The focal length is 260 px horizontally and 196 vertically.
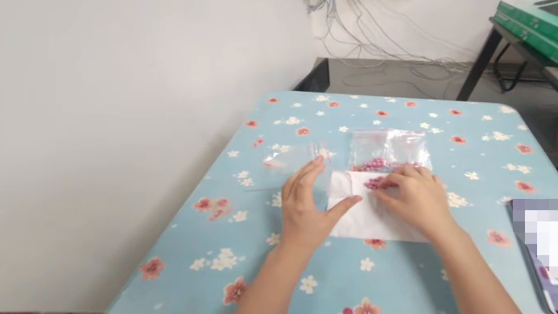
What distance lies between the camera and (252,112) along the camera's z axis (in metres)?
0.614

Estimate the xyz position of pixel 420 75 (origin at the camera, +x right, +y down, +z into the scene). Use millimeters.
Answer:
(1023, -769, 1616)

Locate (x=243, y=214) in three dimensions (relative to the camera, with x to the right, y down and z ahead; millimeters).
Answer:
(-48, 109, 452)

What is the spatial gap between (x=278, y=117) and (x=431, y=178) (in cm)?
35.6

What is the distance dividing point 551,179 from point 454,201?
18.1cm

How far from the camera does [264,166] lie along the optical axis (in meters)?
0.500

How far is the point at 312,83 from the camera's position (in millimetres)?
1252

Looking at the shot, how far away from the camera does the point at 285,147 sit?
52.0 centimetres

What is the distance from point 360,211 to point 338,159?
12.2 cm

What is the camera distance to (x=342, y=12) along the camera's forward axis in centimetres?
150.5

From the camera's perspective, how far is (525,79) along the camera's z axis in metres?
1.197

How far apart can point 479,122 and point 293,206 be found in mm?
440

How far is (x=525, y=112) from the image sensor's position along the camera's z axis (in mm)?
1276

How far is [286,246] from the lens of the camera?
35.8 centimetres

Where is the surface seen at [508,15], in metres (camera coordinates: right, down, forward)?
(0.749, -0.605, 0.592)

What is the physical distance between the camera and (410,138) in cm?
43.7

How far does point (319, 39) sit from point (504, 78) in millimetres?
1400
